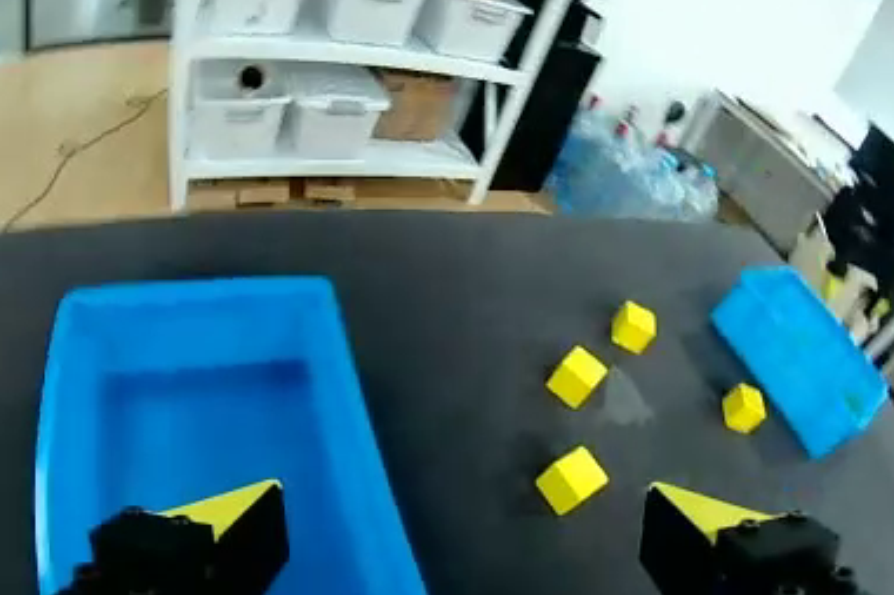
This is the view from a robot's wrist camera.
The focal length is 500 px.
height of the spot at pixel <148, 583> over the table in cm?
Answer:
around 19.4 cm
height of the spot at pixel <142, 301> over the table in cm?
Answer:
around 6.7 cm
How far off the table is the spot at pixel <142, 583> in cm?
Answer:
around 19.4 cm
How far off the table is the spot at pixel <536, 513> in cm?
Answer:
around 0.0 cm
